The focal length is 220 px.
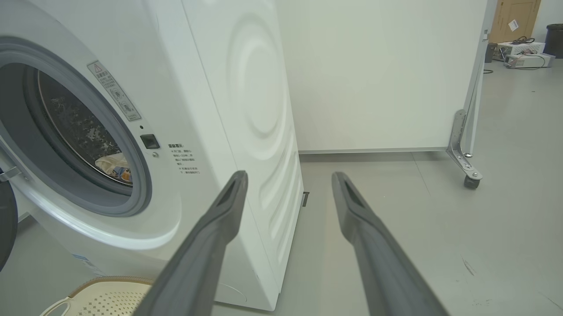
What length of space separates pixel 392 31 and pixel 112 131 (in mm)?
748

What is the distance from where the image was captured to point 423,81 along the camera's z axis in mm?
691

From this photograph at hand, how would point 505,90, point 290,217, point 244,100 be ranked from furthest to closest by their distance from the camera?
1. point 505,90
2. point 290,217
3. point 244,100

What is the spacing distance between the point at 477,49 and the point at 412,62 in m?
0.175

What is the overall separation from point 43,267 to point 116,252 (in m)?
0.595

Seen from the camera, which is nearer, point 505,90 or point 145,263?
point 145,263

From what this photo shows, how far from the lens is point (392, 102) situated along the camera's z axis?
747 millimetres

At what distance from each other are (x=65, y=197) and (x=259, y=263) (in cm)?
40.5

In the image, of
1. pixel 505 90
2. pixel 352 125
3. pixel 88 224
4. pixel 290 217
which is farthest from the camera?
pixel 505 90

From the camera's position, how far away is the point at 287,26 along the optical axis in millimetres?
694

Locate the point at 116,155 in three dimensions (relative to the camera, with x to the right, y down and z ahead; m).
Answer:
(-0.326, 0.000, 0.432)

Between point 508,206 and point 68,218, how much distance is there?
114.2 cm

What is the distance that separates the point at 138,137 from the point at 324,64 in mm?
626

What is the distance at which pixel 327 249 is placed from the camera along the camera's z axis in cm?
60.7

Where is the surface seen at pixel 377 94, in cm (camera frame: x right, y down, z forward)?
(34.1, -21.2, 74.5)

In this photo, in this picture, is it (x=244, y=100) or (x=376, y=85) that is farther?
(x=376, y=85)

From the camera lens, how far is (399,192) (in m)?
0.746

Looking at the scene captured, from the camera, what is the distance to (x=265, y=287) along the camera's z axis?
42.2 centimetres

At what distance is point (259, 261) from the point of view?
1.310 ft

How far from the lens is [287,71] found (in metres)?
0.764

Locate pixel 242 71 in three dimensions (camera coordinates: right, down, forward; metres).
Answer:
(-0.058, -0.135, 0.346)

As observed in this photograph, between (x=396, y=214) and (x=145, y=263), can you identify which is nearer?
(x=145, y=263)

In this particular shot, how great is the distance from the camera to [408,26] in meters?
0.624
